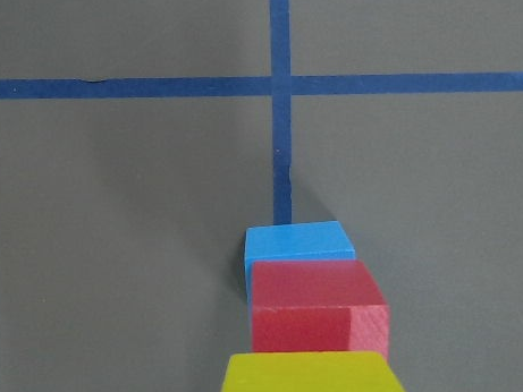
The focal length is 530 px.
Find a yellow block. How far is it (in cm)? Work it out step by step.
Position in the image: (267, 385)
Endpoints: (222, 385), (401, 385)
Apparent size = 401 − 222 = 179 px
Actual size ≈ 5.1 cm
Distance from the camera = focal length × actual size / apparent size = 530 × 5.1 / 179 = 15.1 cm
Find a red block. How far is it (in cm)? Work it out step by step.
Position in the image: (310, 306)
Endpoints: (252, 305), (388, 310)
Apparent size = √((388 − 252)² + (310 − 305)²) = 136 px
Actual size ≈ 4.9 cm
Distance from the camera = focal length × actual size / apparent size = 530 × 4.9 / 136 = 19.1 cm
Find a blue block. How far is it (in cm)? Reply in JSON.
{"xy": [314, 239], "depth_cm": 25.6}
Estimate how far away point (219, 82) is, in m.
0.273
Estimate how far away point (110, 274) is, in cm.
28.5
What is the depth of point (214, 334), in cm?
29.1
